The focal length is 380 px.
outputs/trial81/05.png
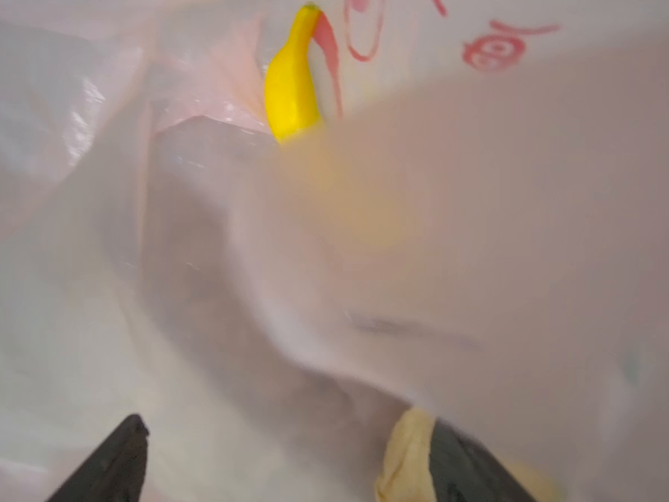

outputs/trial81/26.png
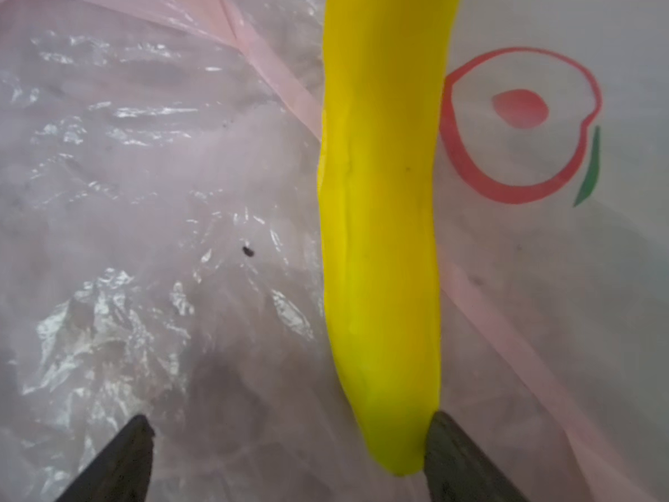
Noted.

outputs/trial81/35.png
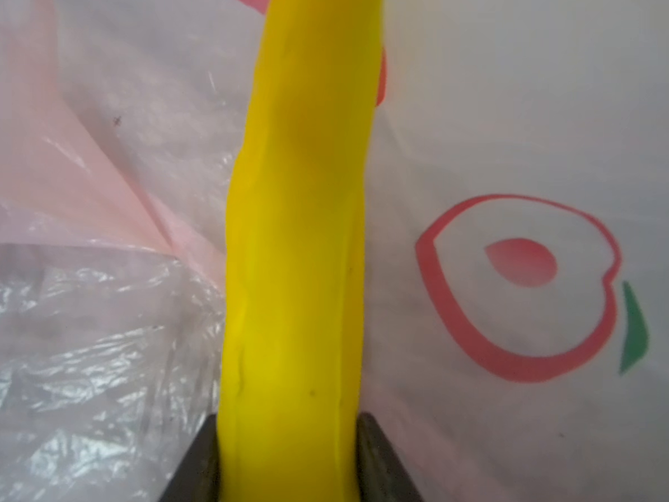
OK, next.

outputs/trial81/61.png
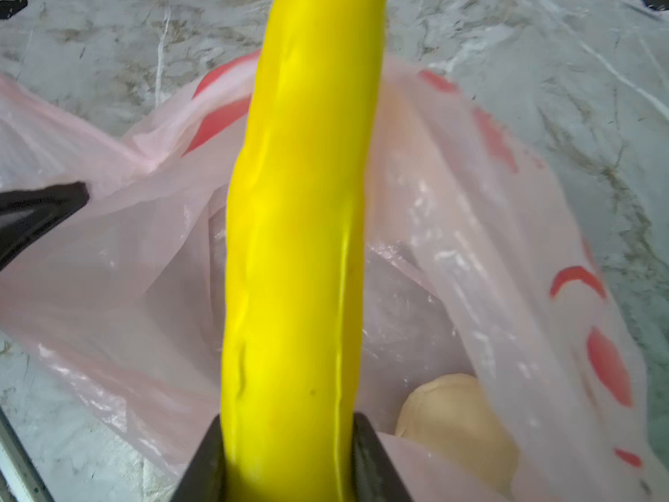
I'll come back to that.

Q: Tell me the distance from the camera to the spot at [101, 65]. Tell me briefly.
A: Looks like 39.3cm.
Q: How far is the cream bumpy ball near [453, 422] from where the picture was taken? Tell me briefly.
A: The depth is 24.2cm.
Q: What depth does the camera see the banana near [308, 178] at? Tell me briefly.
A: 7.3cm from the camera.
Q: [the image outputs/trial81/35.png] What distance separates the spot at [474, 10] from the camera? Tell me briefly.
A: It's about 13.9cm away.
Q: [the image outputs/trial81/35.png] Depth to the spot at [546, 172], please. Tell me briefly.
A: The spot at [546, 172] sits about 13.0cm away.
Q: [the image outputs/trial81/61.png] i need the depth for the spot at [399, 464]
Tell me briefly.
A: Estimated at 18.9cm.
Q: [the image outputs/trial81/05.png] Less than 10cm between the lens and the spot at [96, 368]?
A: No
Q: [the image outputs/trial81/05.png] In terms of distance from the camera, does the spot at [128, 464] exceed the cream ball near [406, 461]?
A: No
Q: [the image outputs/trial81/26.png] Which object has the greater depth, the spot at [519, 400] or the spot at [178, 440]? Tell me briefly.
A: The spot at [519, 400] is further.
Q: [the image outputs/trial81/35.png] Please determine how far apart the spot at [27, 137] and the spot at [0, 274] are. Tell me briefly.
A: Estimated: 3.9cm.
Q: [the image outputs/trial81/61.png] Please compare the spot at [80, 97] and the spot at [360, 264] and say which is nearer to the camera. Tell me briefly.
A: I'd say the spot at [360, 264].
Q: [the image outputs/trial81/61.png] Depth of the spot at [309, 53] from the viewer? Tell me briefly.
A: The camera is 7.4cm from the spot at [309, 53].
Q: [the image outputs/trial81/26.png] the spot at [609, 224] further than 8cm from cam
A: Yes
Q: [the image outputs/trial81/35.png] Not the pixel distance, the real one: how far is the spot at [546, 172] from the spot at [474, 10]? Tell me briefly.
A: It comes to 6.2cm.
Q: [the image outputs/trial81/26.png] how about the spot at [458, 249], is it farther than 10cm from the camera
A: Yes
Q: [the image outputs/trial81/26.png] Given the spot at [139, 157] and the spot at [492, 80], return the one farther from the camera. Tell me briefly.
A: The spot at [492, 80], by depth.
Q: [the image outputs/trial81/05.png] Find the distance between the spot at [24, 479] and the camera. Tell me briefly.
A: It's about 20.7cm away.
